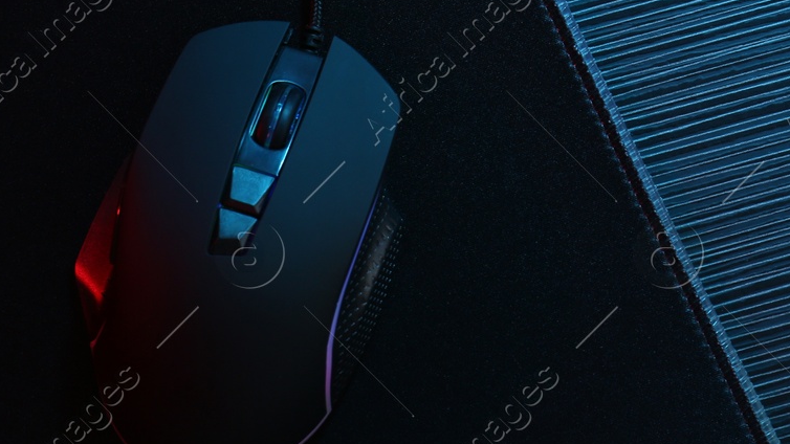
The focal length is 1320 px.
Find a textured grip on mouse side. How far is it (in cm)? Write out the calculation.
Position in the image: (366, 292)
Edges: (333, 402), (388, 197)
Size in pixels = sqrt((388 - 333)^2 + (402 - 197)^2) = 212 px
Physical size ≈ 5.8 cm
Depth = focal length * physical size / size in pixels = 1320 * 5.8 / 212 = 36.1 cm
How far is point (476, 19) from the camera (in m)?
0.377
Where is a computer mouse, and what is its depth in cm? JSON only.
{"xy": [243, 250], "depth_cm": 33.5}
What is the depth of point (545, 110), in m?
0.374
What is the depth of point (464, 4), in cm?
37.8
